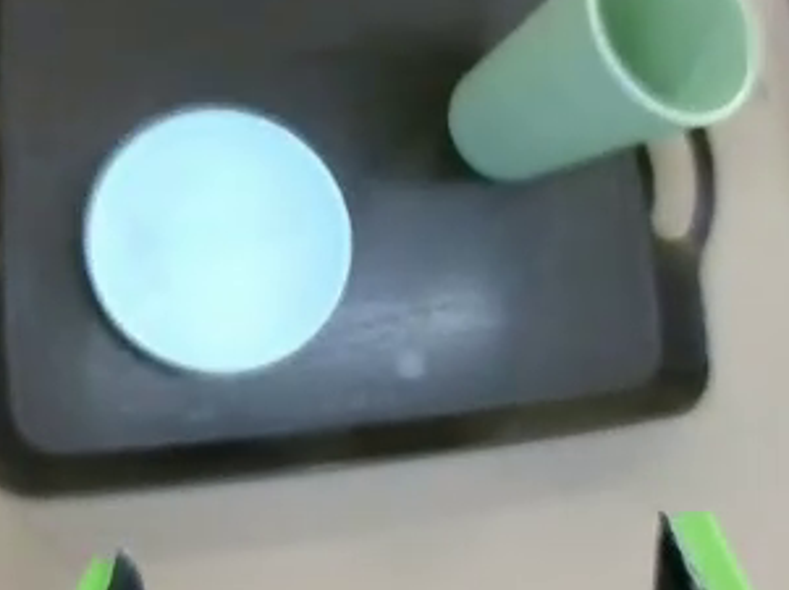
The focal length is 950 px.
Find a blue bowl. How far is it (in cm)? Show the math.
Position in the image: (221, 239)
Endpoints: (82, 241), (349, 241)
Apparent span = 349 - 82 = 267 px
Physical span: about 12.1 cm
Distance from the camera = focal length * physical span / apparent span = 950 * 12.1 / 267 = 43.1 cm
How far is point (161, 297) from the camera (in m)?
0.401
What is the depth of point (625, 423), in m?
0.554
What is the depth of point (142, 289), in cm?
39.9
